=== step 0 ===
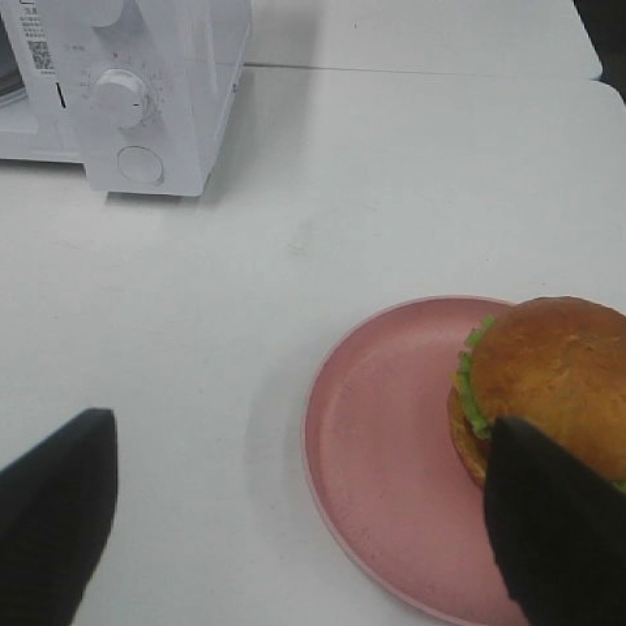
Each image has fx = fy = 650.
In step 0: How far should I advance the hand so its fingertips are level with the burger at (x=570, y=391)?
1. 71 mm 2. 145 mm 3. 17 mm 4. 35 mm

2.

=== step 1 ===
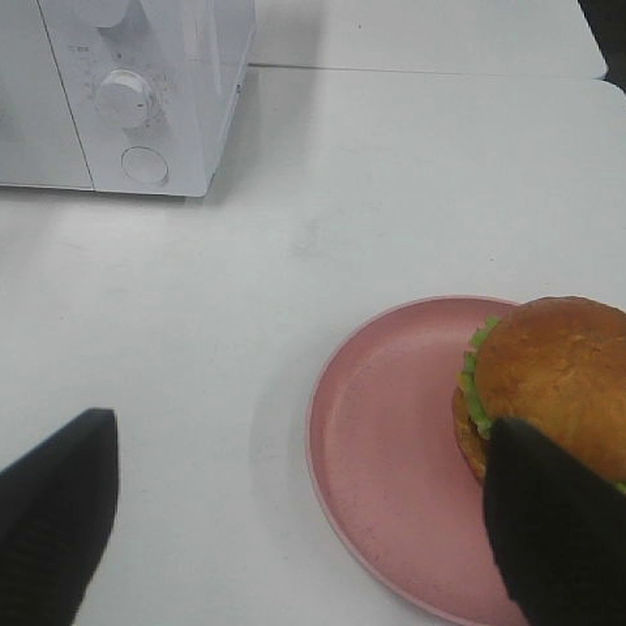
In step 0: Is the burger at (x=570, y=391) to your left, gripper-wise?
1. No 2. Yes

1.

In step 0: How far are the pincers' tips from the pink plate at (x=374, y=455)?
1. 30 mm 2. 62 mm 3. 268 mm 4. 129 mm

3.

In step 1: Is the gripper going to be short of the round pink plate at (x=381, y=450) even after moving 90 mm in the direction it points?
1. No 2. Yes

2.

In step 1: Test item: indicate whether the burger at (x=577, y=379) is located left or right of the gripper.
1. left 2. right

2.

